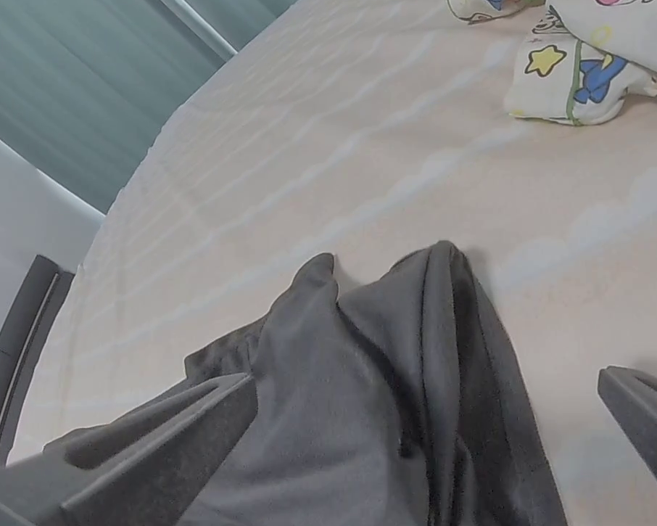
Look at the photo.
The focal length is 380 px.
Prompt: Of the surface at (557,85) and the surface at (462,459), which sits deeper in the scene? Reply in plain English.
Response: The surface at (557,85), by depth.

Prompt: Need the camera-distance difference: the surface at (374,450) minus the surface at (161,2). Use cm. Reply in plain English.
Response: Estimated -120.1 centimetres.

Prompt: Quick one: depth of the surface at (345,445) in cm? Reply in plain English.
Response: About 14.2 centimetres from the camera.

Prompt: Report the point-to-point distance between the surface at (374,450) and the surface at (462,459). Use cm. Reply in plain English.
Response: About 3.1 centimetres.

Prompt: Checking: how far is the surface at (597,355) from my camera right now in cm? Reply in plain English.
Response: Around 10.7 centimetres.

